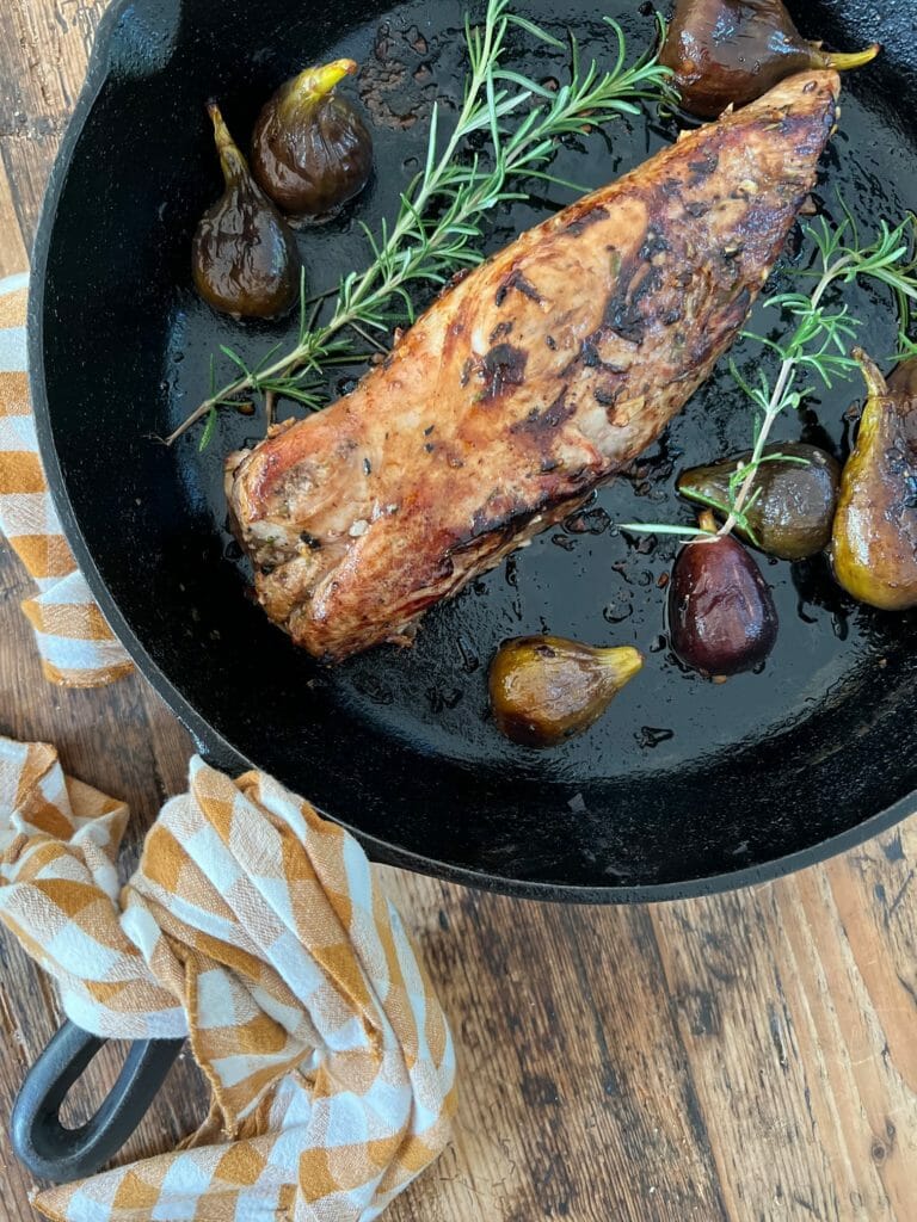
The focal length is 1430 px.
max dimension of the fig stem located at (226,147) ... 2.6 centimeters
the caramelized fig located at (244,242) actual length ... 6.8 centimeters
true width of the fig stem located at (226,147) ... 0.6 centimeters
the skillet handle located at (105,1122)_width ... 3.7 centimeters
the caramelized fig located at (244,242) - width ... 3.2 centimeters
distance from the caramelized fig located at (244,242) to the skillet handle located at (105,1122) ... 27.3 centimeters
